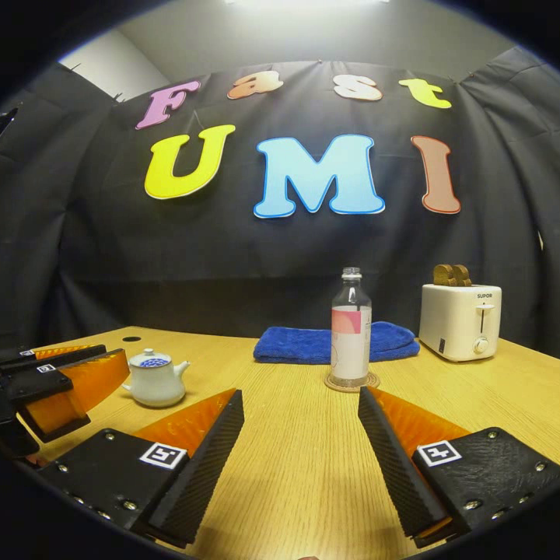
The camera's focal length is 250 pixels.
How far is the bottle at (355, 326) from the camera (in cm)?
35.9
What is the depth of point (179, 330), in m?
0.67
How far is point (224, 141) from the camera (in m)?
0.62
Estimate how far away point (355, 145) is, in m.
0.63
